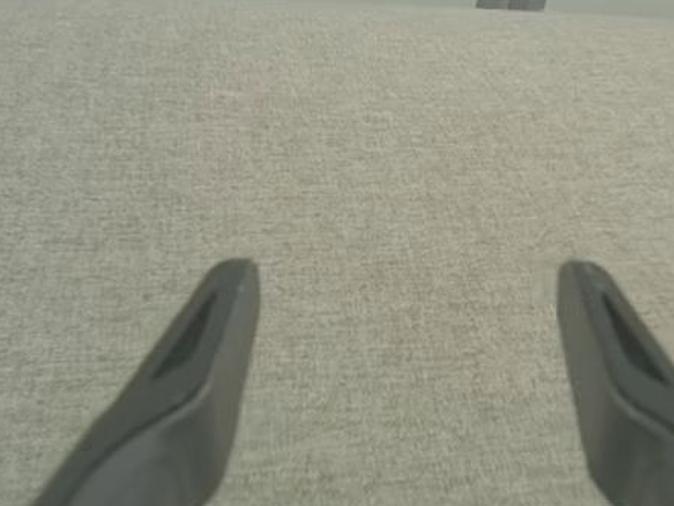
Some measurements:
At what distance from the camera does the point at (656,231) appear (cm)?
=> 21.6
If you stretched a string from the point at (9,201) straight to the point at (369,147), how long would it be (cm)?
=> 10.3
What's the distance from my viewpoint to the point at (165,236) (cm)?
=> 19.6
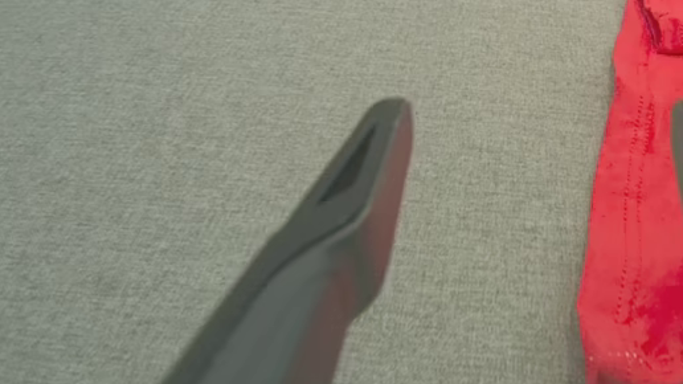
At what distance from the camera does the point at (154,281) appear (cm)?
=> 22.2
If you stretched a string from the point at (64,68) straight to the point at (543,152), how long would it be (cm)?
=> 20.2
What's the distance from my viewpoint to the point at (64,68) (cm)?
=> 30.3
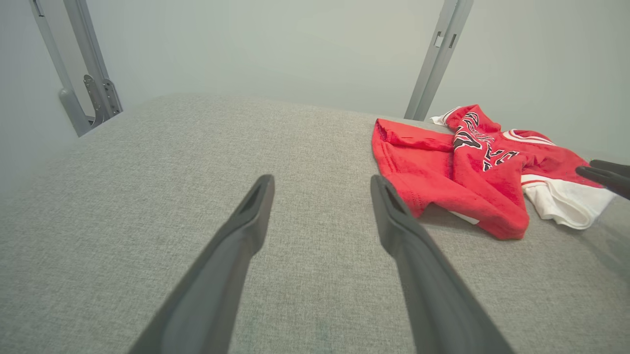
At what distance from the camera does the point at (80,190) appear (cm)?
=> 21.8
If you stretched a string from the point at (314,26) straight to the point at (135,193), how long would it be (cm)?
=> 58.7
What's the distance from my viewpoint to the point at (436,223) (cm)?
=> 23.6
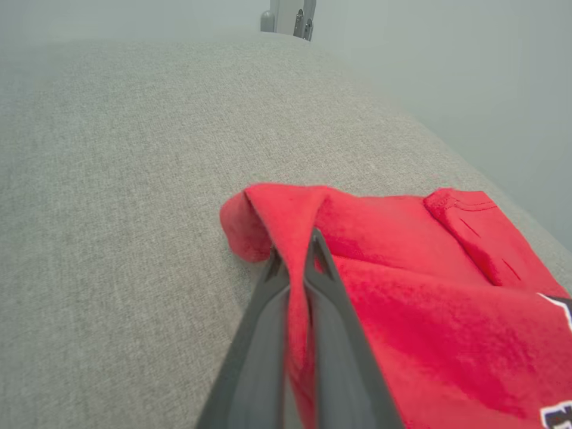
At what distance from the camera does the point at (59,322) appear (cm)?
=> 13.7
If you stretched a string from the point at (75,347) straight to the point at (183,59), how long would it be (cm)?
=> 28.8
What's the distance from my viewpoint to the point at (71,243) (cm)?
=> 16.3
